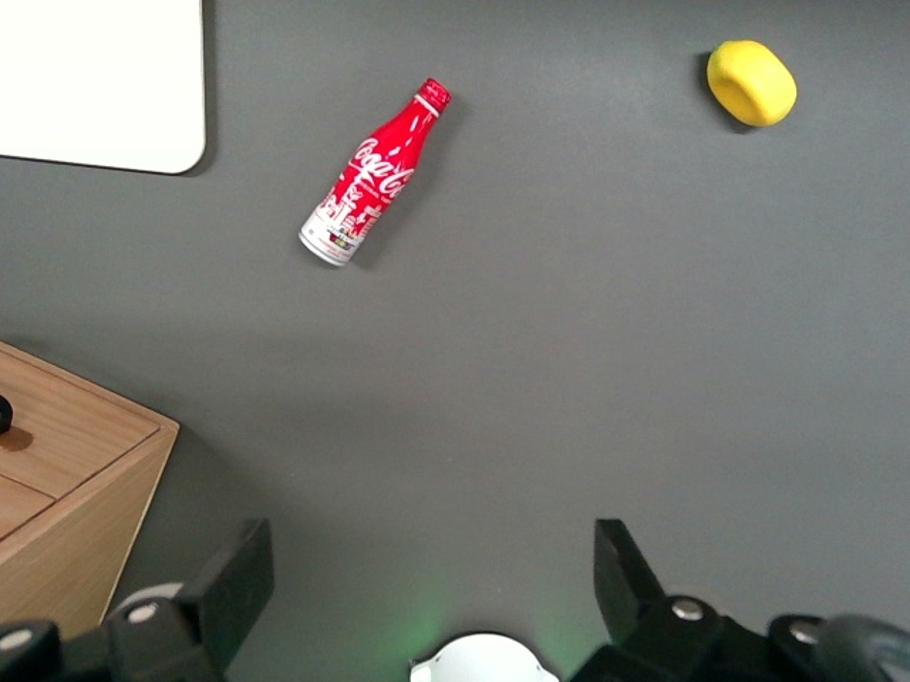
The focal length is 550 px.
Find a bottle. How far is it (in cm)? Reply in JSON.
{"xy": [380, 166], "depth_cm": 47.7}
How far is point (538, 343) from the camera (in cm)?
57.1
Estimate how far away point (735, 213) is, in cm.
53.4
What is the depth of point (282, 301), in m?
0.56
